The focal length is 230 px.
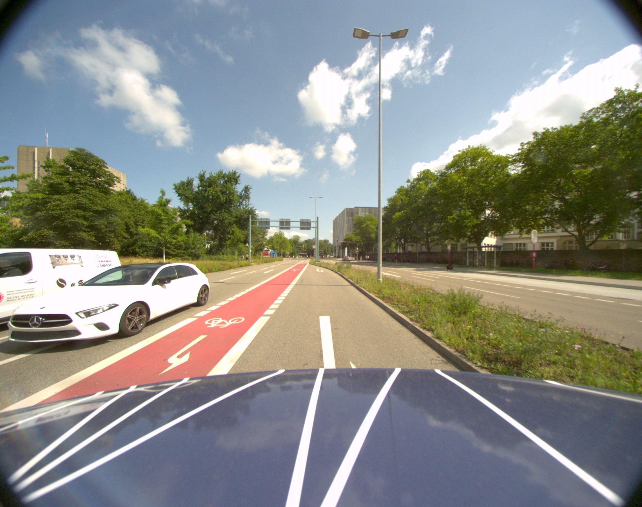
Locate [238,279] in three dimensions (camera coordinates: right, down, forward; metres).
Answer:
(-6.19, 1.72, 16.63)

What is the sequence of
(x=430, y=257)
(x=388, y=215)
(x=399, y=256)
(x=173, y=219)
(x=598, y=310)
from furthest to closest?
(x=399, y=256) → (x=388, y=215) → (x=430, y=257) → (x=173, y=219) → (x=598, y=310)

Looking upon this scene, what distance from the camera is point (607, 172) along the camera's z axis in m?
19.7

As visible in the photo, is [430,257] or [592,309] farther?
[430,257]

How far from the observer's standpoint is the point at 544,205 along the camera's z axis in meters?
23.3

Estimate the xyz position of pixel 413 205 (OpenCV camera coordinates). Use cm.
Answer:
(1800, -997, 4441)

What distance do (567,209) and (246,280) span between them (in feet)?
96.6

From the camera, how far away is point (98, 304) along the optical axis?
4.24 m

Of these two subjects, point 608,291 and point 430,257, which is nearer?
point 608,291

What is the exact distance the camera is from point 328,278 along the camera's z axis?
1568cm

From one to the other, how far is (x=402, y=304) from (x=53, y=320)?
7474 mm

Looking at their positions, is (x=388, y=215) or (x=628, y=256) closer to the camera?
(x=628, y=256)

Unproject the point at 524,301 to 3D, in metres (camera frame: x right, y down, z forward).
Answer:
(7.39, 1.67, 8.25)

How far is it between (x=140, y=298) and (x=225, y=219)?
39.4 metres

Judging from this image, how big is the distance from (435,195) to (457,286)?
92.6ft

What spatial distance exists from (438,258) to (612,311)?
121ft

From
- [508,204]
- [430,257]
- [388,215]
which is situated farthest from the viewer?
[388,215]

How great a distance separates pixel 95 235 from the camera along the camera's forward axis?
817 inches

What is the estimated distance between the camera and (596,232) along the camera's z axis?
2790cm

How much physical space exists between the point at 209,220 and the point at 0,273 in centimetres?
3932

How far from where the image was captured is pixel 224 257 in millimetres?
40133

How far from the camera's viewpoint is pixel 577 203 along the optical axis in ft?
66.5

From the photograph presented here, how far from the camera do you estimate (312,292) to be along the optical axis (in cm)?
1041
